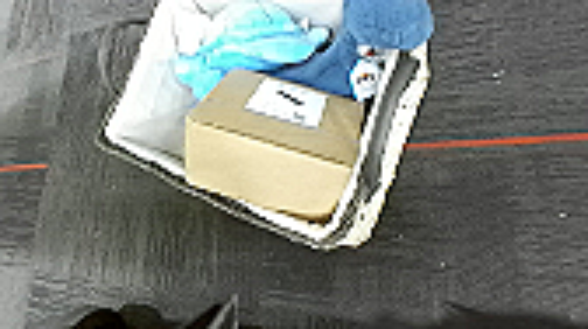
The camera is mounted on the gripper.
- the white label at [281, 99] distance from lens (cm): 34.3
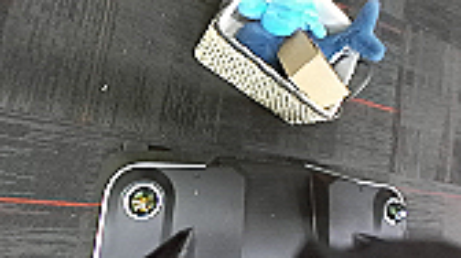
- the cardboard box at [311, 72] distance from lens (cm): 56.8
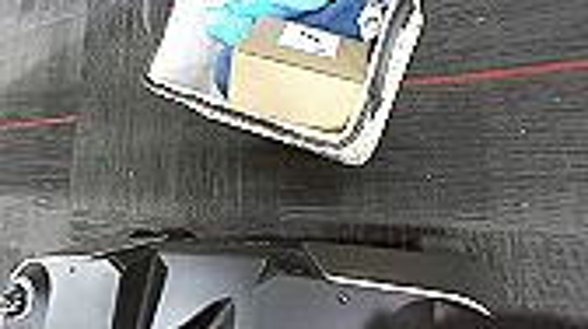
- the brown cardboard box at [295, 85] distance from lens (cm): 38.2
